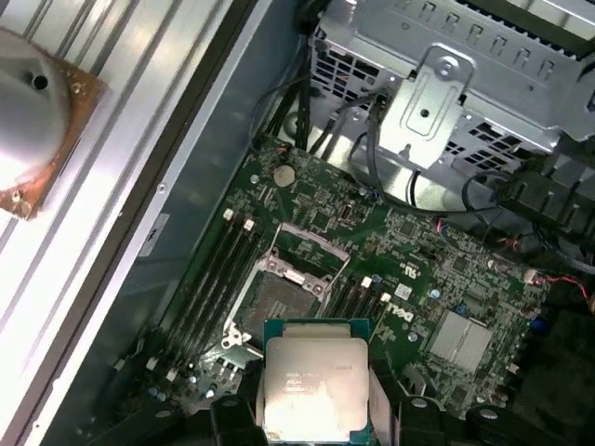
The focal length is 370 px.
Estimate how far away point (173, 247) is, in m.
0.277
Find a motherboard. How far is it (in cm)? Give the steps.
Location: (317, 217)
Opposite edges: (195, 256), (503, 405)
Size in the image = √((503 − 195)² + (405 − 256)²) = 342 px
Actual size ≈ 30.8 cm
Distance from the camera = focal length × actual size ÷ size in the image = 370 × 30.8 ÷ 342 = 33.3 cm
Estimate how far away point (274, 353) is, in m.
0.151
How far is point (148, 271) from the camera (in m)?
0.252
